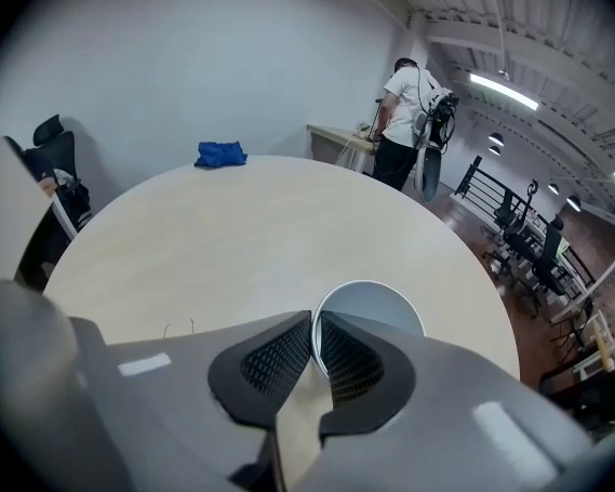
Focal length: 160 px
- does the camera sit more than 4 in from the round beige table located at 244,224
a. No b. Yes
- b
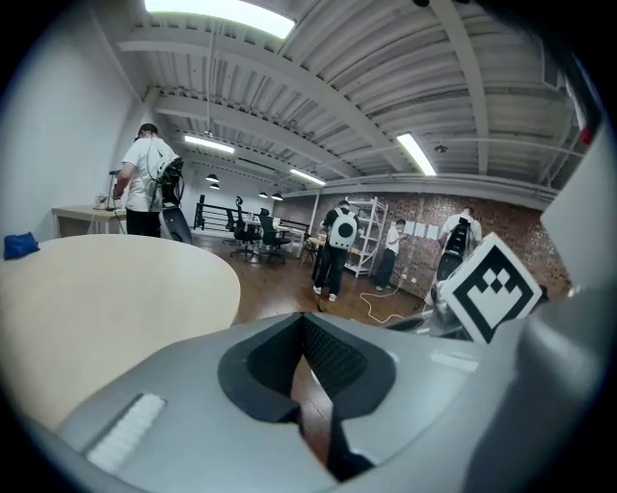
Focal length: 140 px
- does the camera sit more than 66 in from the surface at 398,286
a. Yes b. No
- a
